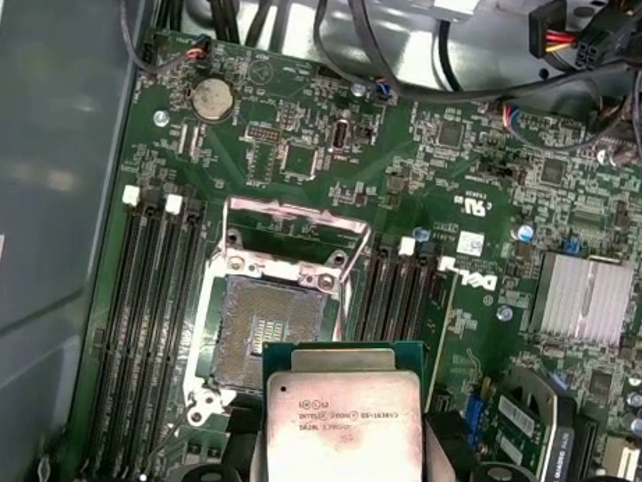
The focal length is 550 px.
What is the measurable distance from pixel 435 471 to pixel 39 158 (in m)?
0.15

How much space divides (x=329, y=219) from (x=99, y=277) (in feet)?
0.39

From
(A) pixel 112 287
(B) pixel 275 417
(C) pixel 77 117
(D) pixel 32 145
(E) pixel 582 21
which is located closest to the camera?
(B) pixel 275 417

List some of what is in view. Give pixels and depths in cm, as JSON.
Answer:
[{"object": "green motherboard", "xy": [325, 151], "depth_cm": 28.1}, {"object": "cpu", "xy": [344, 450], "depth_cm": 14.8}]

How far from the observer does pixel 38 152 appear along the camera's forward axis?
177 mm

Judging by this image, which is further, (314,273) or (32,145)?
(314,273)

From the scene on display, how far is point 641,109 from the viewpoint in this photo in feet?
0.93

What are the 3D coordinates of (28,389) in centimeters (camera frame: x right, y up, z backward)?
(-12.2, -6.2, -22.9)

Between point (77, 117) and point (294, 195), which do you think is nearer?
point (77, 117)

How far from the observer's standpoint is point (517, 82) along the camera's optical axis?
299 mm

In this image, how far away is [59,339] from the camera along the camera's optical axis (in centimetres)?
24.9

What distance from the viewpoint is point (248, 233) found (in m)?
0.28

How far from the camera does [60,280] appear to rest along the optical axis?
0.23m

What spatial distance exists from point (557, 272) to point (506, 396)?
0.07 meters

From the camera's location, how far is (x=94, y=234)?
267 mm

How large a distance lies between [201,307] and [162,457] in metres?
0.08

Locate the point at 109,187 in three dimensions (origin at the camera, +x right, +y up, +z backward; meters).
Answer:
(-0.104, 0.026, -0.268)

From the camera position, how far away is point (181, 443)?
287 millimetres
